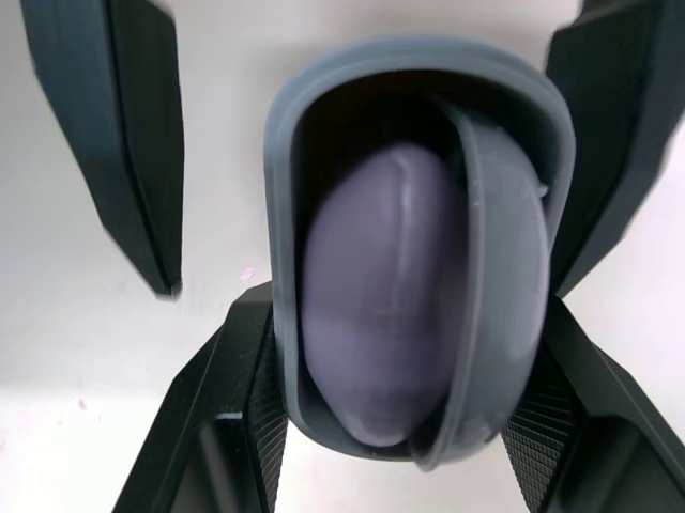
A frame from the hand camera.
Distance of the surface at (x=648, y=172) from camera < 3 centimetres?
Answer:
no
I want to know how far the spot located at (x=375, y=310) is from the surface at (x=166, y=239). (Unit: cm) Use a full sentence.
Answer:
The Euclidean distance from the spot located at (x=375, y=310) to the surface at (x=166, y=239) measures 3.7 centimetres.
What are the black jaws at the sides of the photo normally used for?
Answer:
They are normally used for gripping and holding objects.
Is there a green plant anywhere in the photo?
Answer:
No, there is no green plant in the photo.
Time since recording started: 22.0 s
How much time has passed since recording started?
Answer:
22.0 seconds have passed since recording started.
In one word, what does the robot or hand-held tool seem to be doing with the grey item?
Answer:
Grasping
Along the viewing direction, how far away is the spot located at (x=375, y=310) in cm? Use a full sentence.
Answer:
From the viewpoint of this photo, the spot located at (x=375, y=310) is 5.5 centimetres away.
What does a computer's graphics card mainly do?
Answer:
Produces images for the display
